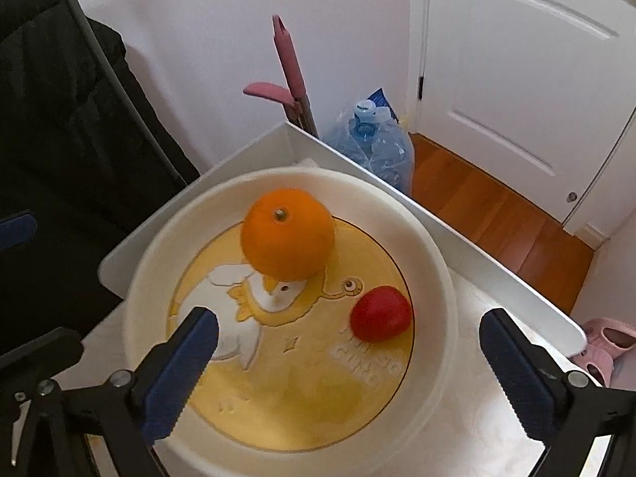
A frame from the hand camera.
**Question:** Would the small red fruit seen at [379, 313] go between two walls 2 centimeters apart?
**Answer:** no

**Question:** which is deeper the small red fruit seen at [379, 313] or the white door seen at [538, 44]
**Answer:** the white door

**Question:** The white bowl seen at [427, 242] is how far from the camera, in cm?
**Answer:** 17.4 centimeters

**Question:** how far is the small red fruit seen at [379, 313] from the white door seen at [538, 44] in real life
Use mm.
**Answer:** 943 millimeters

